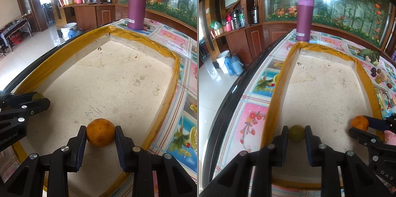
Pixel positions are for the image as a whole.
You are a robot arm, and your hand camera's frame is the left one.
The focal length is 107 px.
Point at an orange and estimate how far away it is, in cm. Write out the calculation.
Location: (101, 132)
Opposite edges: (86, 132), (115, 132)
Size in pixels = 115 - 86 = 29 px
Physical size ≈ 3.0 cm
Distance = focal length × physical size / size in pixels = 107 × 3.0 / 29 = 11.1 cm
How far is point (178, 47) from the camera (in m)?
0.251
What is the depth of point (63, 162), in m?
0.063
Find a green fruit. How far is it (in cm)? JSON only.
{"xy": [37, 95], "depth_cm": 14.6}
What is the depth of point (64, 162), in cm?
6.3
